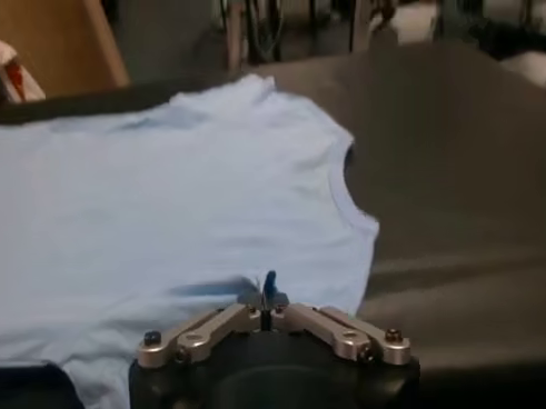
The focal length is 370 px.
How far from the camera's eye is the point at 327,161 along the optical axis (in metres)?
0.471

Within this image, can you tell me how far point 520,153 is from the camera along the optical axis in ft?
1.490

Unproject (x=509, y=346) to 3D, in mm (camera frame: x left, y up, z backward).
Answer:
(-167, -101, -270)

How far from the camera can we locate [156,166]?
1.622 feet

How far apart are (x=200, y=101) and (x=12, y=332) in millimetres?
432

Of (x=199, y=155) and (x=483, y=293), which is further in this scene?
(x=199, y=155)

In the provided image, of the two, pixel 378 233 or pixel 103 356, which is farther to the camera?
pixel 378 233

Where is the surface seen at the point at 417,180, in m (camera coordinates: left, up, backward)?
(-0.163, 0.027, -0.431)

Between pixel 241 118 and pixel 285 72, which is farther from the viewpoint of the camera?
pixel 285 72

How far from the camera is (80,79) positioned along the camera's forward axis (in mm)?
1873

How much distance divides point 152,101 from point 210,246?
415 mm

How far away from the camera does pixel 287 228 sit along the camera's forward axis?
1.256 ft

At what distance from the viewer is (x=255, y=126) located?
1.834ft

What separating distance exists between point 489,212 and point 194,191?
320 millimetres

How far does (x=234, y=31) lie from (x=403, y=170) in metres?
2.385

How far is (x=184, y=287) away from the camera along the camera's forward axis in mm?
318

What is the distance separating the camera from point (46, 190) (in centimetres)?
46.7

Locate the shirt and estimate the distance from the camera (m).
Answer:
(130, 210), 0.425 m
